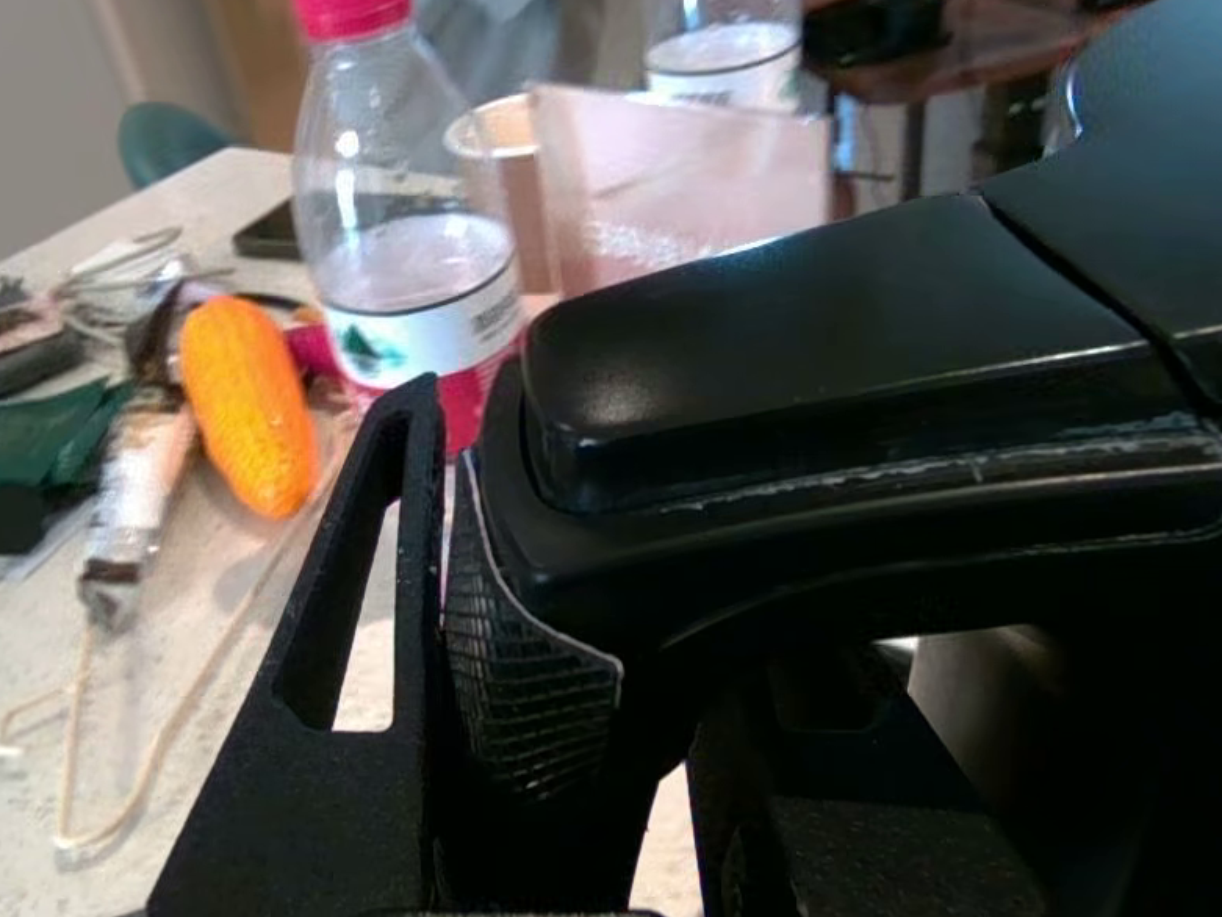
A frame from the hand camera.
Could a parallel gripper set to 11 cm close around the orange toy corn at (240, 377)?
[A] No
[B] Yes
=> [B] Yes
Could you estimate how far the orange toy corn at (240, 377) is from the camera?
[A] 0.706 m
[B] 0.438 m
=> [B] 0.438 m
